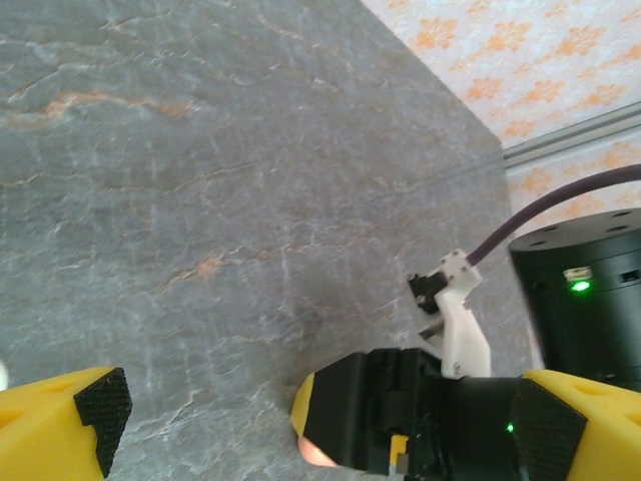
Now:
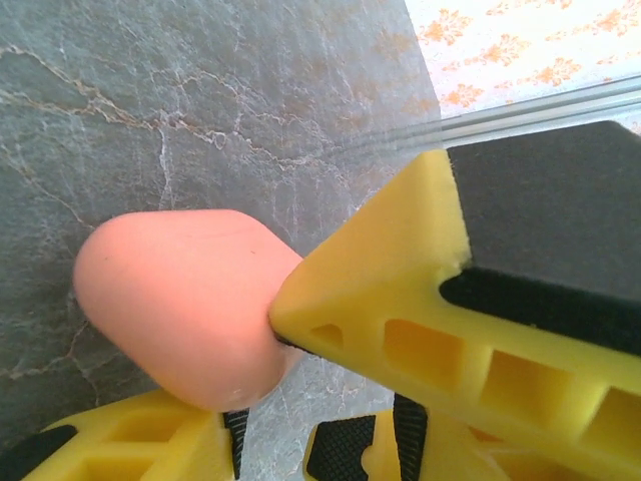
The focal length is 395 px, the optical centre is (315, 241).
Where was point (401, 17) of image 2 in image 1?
[437, 98]
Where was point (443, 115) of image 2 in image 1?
[505, 146]
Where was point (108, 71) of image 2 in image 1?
[263, 241]
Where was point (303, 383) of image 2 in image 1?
hidden
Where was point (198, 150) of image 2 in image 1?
[297, 257]
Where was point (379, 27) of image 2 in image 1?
[411, 124]
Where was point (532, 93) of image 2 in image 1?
[585, 115]
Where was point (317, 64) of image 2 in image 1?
[358, 183]
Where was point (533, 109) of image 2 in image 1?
[590, 128]
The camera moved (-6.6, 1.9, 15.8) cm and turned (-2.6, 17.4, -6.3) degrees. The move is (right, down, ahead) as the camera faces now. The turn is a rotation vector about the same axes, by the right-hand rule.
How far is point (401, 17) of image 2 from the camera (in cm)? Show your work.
Match in image 1: (437, 98)
Lens distortion: small
Without the rotation = (437, 98) rotated by (2.6, -17.4, 6.3) degrees = (330, 93)
Parallax in y = 93 − 17 = 76 px
Pixels from centre = 93 − 241 = -148 px
Depth = (focal length × move down − pixels from centre × move ahead) ÷ parallax = (395 × 1.9 − (-148) × 15.8) ÷ 76 = (750.5 − (-2338.4)) ÷ 76 = 3088.9 ÷ 76 = 40.6 cm
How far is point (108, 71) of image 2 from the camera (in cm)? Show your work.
Match in image 1: (263, 241)
Lens distortion: small
Without the rotation = (263, 241) rotated by (2.6, -17.4, 6.3) degrees = (133, 209)
Parallax in y = 209 − 71 = 138 px
Pixels from centre = 209 − 241 = -32 px
Depth = (focal length × move down − pixels from centre × move ahead) ÷ parallax = (395 × 1.9 − (-32) × 15.8) ÷ 138 = (750.5 − (-505.6)) ÷ 138 = 1256.1 ÷ 138 = 9.1 cm
